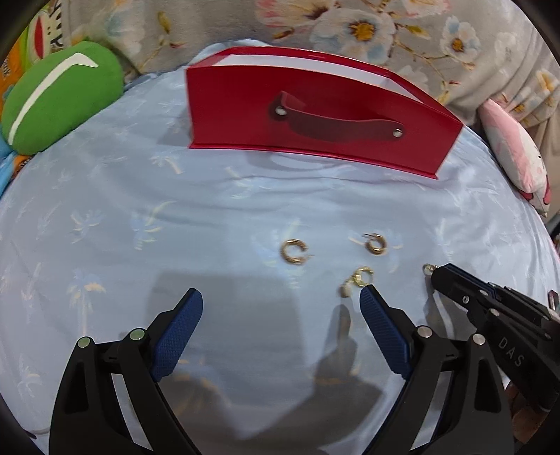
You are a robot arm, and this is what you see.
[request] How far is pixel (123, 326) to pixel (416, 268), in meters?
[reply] 0.215 m
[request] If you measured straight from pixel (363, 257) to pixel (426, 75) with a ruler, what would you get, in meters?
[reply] 0.651 m
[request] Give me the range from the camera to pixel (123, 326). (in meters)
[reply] 0.099 m
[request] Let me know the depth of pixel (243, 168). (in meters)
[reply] 0.200 m
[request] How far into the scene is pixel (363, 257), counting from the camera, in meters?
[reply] 0.150 m
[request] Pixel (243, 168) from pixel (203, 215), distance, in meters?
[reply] 0.067 m
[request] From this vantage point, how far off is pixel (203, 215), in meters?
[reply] 0.159 m
